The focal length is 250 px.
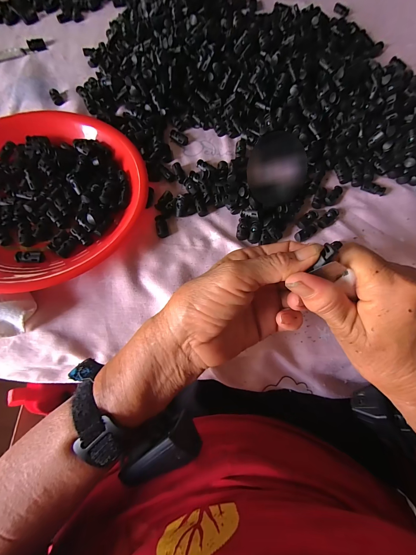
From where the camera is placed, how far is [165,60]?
0.359 metres

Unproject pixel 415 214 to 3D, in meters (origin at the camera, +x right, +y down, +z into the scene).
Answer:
(0.260, -0.079, 0.317)

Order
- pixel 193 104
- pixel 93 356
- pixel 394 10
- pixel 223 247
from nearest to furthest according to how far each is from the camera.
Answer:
1. pixel 93 356
2. pixel 223 247
3. pixel 193 104
4. pixel 394 10

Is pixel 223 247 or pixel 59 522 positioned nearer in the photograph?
pixel 59 522

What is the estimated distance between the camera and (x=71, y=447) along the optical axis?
17.6cm

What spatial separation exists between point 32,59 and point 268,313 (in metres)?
0.561

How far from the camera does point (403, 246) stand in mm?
309

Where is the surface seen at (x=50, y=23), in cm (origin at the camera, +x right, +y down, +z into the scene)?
(-28.3, -45.5, 45.3)

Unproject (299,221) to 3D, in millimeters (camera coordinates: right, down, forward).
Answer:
(114, -70, 315)

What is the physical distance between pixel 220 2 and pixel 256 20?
0.083m

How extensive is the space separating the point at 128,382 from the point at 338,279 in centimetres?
16.3

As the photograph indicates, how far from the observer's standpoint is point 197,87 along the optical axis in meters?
0.363

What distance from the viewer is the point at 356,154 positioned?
33.6 centimetres

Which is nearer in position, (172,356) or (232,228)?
(172,356)

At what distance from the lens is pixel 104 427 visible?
0.574ft

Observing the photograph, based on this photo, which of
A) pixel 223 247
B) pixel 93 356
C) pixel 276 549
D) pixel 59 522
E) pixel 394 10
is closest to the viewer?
pixel 276 549

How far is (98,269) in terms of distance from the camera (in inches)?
11.87

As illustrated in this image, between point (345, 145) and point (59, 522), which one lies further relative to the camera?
point (345, 145)

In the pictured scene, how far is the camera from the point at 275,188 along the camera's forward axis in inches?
12.47

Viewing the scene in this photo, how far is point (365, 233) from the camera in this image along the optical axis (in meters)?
0.314

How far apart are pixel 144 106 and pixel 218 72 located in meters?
0.113

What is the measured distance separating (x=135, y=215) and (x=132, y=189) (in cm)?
3.9

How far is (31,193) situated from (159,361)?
275 mm
